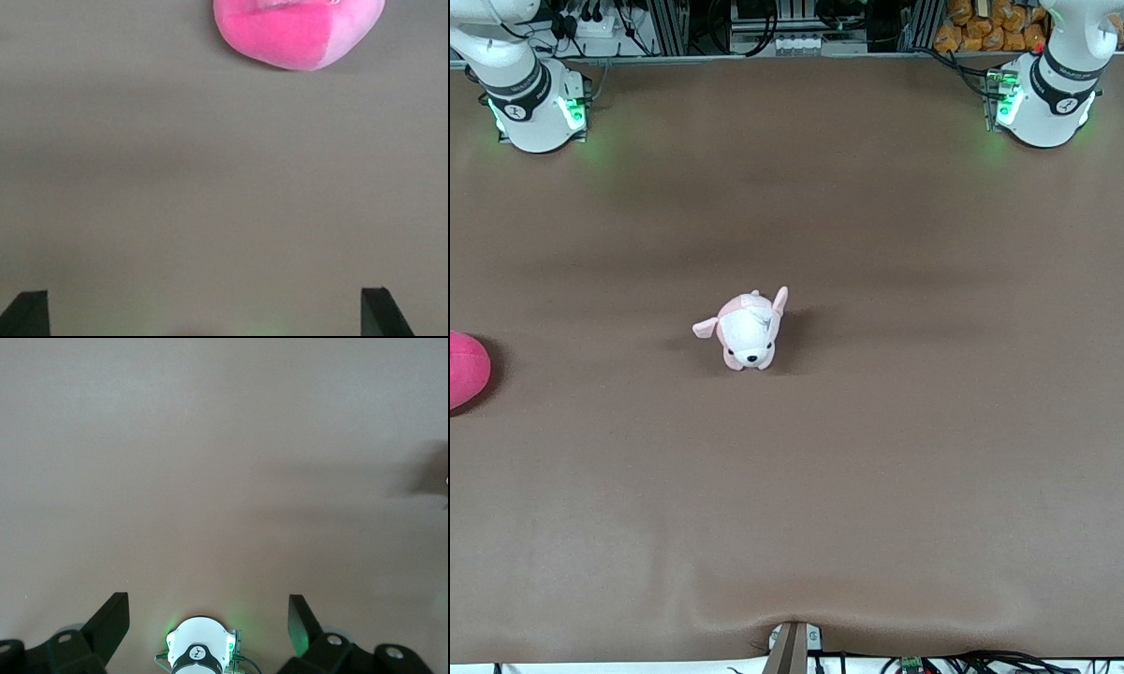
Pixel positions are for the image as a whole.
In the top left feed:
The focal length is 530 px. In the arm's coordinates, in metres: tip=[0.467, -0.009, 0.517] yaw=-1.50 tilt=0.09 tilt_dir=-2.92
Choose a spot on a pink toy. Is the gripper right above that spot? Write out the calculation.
Pink toy: pixel (298, 0)
Going straight down, the gripper lands at: (221, 67)
Gap right in the picture: about 0.075 m
Gap up in the picture: about 0.085 m
Picture right, in the arm's axes = (cos(yaw), sin(yaw)) = (cos(-1.50), sin(-1.50)) = (0.071, -0.997)
Picture up, in the arm's axes = (-sin(yaw), cos(yaw)) = (0.997, 0.071)
Move = gap right * picture right + gap up * picture up = 0.075 * (0.071, -0.997) + 0.085 * (0.997, 0.071) = (0.090, -0.069) m
Target = tip + move = (0.467, -0.009) + (0.090, -0.069) = (0.557, -0.078) m
Distance to move = sqrt(0.090^2 + (-0.069)^2) = 0.113 m
Lined up (within 0.02 m)? 0.113 >= 0.02, so no
